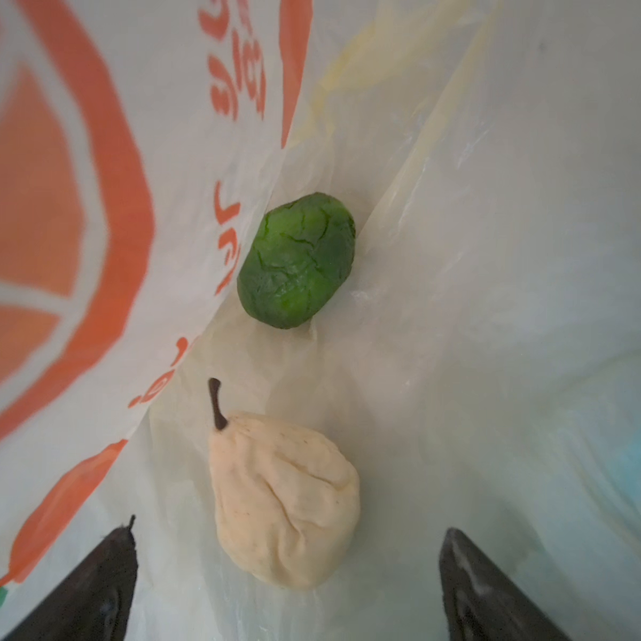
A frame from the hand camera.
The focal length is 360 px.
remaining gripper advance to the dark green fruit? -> 13.4 centimetres
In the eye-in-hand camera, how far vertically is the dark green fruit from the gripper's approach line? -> up 3.0 centimetres
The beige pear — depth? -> 18.0 centimetres
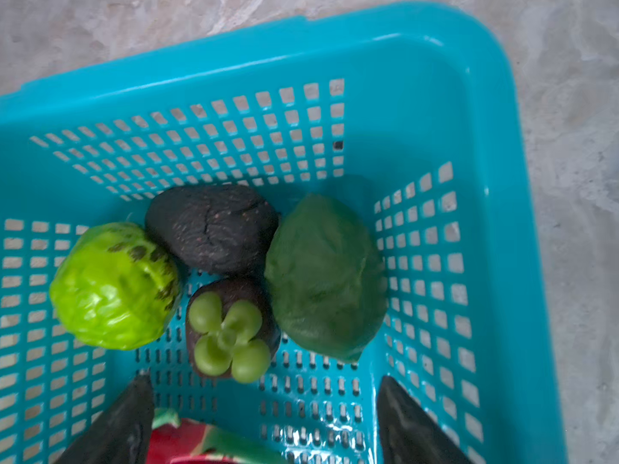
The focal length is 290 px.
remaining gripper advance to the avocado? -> 8.9 centimetres
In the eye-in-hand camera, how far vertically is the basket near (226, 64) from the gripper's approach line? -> up 8.7 centimetres
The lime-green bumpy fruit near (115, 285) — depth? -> 16.0 centimetres
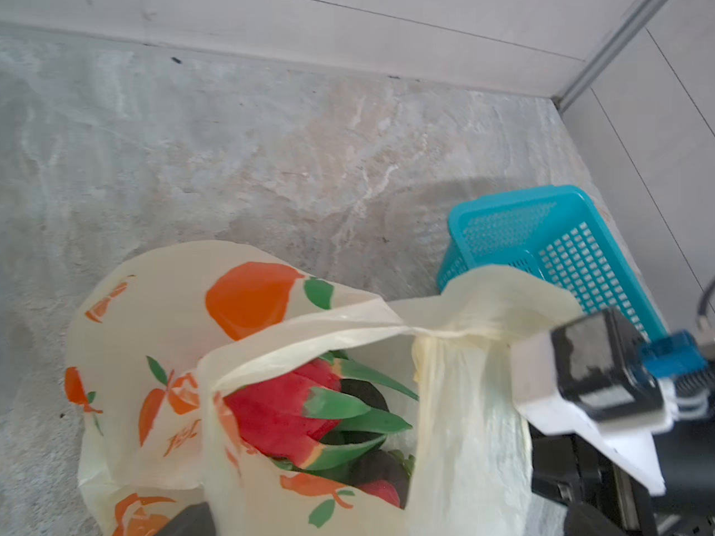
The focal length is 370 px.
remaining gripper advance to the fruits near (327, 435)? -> 12.9 centimetres
